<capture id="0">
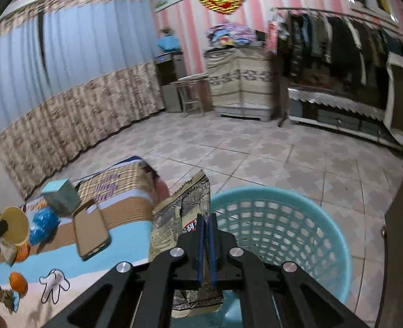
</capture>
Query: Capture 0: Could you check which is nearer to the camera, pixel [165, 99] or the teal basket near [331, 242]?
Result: The teal basket near [331, 242] is the nearer one.
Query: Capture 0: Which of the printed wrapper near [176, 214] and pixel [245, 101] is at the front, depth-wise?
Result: The printed wrapper near [176, 214], by the look of it.
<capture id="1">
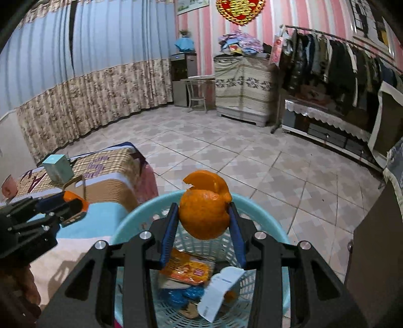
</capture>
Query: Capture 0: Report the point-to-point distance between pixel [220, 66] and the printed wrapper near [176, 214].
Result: My estimate is 6.6 ft.
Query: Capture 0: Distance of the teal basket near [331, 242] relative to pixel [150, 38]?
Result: ~10.9 ft
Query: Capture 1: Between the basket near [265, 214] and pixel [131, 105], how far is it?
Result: ~9.1 ft
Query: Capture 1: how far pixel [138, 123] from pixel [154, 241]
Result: That's roughly 7.6 ft.
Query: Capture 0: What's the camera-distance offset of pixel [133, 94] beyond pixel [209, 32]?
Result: I'd say 2.7 ft.
